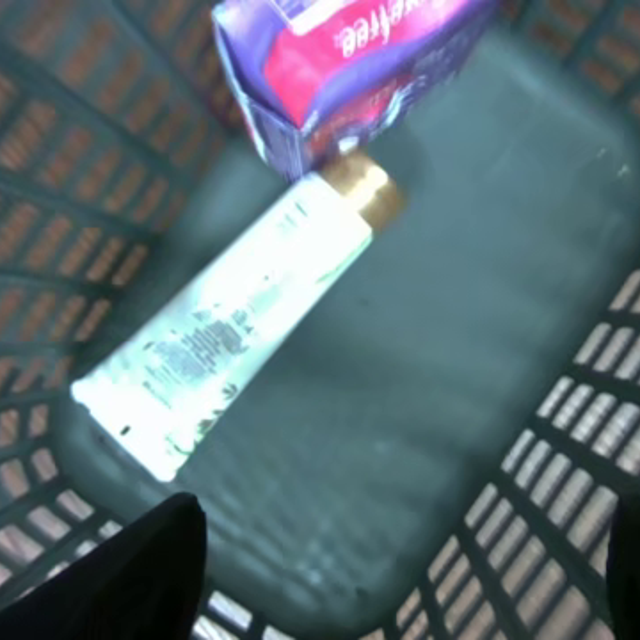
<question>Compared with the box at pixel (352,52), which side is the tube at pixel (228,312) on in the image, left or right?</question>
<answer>Left</answer>
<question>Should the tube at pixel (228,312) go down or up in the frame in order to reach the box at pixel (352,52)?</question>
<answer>Up</answer>
